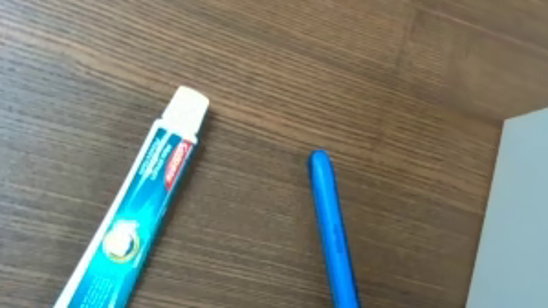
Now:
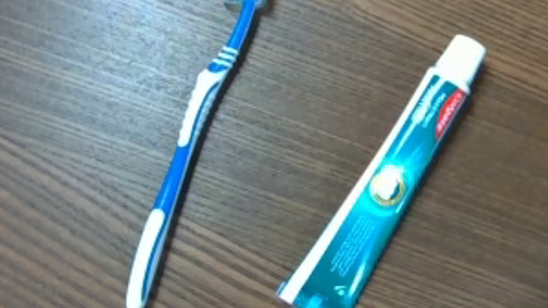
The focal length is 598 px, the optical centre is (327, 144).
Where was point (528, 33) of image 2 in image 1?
[252, 80]
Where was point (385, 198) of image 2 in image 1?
[120, 255]
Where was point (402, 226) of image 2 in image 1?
[144, 278]
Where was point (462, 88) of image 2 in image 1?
[188, 139]
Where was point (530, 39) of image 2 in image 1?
[254, 85]
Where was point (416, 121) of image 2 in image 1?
[145, 175]
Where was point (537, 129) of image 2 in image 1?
[268, 168]
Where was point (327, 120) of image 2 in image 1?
[55, 180]
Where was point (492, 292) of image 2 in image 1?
out of view
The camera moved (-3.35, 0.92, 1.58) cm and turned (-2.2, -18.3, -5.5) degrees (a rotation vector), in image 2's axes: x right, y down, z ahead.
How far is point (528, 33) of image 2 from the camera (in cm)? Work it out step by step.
Match in image 1: (252, 80)
Lens distortion: small
Corrected for the turn = (252, 80) rotated by (2.2, 18.3, 5.5) degrees = (453, 58)
Parallax in x = 453 - 528 = -75 px
Pixels from centre = 453 - 327 = 126 px
Depth = (focal length × move right - pixels from centre × move ahead) / parallax = (598 × (-3.35) - 126 × 1.58) / (-75) = (-2003.3 - 199.08) / (-75) = -2202.38 / (-75) = 29.4 cm
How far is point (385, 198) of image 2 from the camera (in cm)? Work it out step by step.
Match in image 1: (120, 255)
Lens distortion: small
Corrected for the turn = (120, 255) rotated by (2.2, 18.3, 5.5) degrees = (311, 215)
Parallax in x = 311 - 385 = -74 px
Pixels from centre = 311 - 327 = -16 px
Depth = (focal length × move right - pixels from centre × move ahead) / parallax = (598 × (-3.35) - (-16) × 1.58) / (-74) = (-2003.3 - (-25.28)) / (-74) = -1978.02 / (-74) = 26.7 cm
